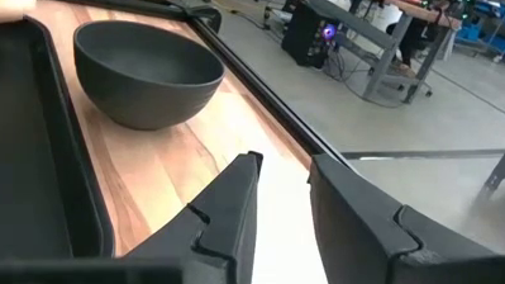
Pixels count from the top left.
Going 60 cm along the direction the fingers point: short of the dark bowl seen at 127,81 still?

No.

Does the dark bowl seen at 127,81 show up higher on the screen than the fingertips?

Yes.

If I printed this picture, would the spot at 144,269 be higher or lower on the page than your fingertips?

Lower.

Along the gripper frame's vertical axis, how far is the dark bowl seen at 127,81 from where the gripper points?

1.7 in down.

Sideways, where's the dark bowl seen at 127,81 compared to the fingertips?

4.6 in to the left.

